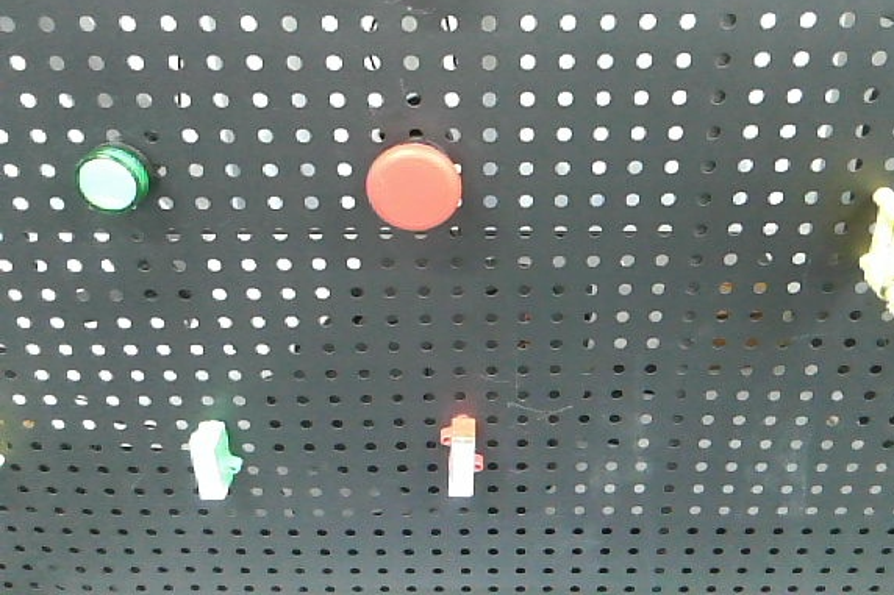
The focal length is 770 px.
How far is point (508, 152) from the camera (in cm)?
33.0
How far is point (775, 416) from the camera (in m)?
0.40
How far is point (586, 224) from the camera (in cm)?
34.6
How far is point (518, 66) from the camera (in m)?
0.32
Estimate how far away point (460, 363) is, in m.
0.38
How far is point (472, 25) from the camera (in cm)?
30.6
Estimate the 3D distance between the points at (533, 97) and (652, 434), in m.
0.20
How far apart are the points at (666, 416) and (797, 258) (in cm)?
10.6
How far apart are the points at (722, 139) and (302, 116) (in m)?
0.18
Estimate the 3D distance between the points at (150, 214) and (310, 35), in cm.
11.4
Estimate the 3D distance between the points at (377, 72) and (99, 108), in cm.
11.8
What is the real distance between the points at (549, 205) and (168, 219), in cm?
17.1
